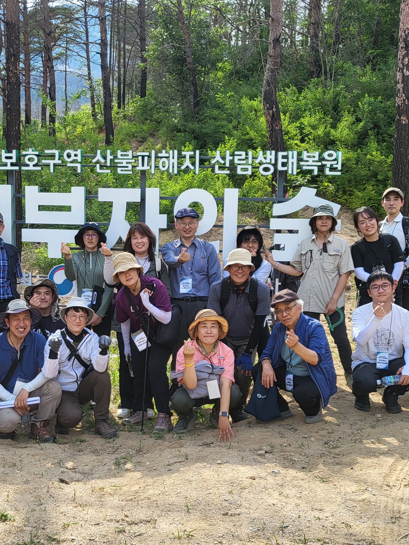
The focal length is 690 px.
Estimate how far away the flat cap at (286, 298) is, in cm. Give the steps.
Endpoints: (270, 303), (298, 296)
Actual span ≈ 21.3 cm
Span in the image = √((298 − 270)² + (303 − 296)²) = 29 px
Distance from the camera = focal length × actual span / span in the image = 690 × 21.3 / 29 = 506.8 cm
